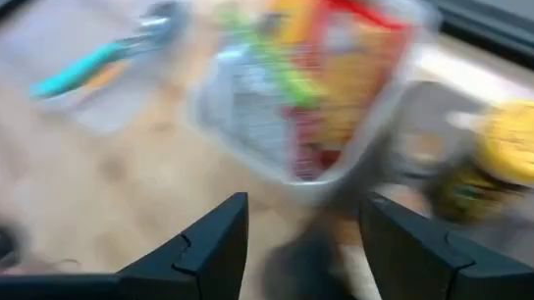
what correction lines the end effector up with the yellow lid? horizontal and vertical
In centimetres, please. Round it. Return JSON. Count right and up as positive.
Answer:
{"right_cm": 12, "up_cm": 0}
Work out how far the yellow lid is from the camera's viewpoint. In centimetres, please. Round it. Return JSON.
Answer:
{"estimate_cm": 17}
